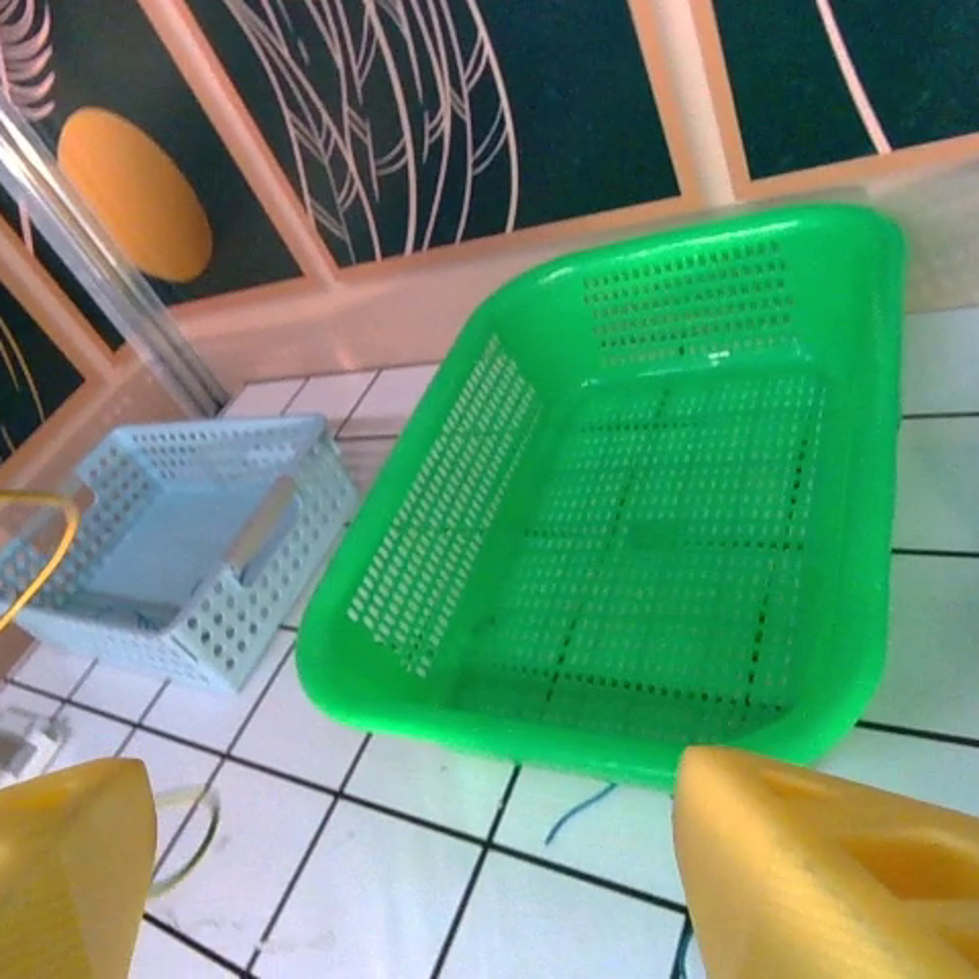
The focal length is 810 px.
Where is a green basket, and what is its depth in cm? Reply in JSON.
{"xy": [657, 512], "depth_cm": 48.8}
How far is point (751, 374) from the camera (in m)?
0.532
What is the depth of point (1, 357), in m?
0.784
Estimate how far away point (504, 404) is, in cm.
56.3
